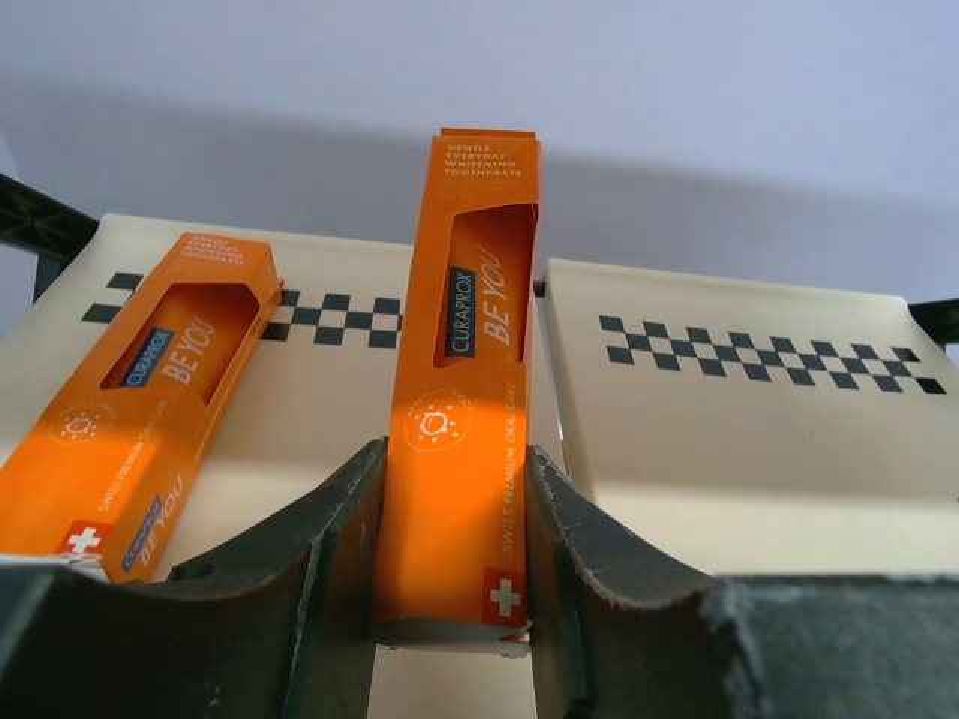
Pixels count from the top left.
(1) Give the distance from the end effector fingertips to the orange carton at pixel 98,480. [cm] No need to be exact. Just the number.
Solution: 10
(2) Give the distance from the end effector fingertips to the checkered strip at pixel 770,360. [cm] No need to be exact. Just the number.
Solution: 22
